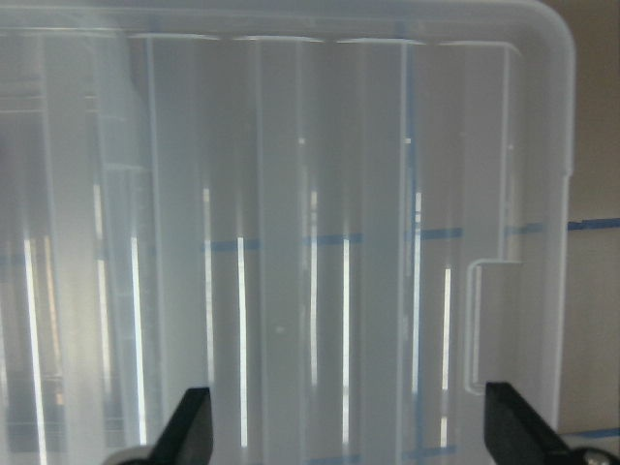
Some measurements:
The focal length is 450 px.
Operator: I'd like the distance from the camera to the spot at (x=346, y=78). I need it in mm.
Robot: 443mm
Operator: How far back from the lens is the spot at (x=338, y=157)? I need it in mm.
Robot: 451mm
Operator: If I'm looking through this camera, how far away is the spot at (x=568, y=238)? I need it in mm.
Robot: 477mm
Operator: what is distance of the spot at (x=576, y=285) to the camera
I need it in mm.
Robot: 483mm
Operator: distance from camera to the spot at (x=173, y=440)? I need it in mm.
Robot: 114mm
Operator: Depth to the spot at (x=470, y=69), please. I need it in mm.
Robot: 451mm
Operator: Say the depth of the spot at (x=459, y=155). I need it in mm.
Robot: 460mm
